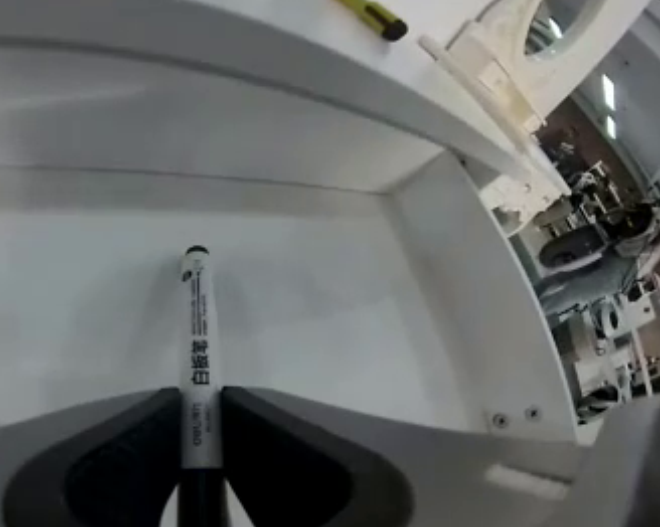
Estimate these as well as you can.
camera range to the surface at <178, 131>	0.15 meters
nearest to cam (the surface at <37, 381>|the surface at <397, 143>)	The surface at <37, 381>
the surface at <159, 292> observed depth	0.14 meters
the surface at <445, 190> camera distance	0.32 meters
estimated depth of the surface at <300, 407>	0.09 meters
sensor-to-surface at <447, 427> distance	0.25 meters
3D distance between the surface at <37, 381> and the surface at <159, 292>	0.08 meters
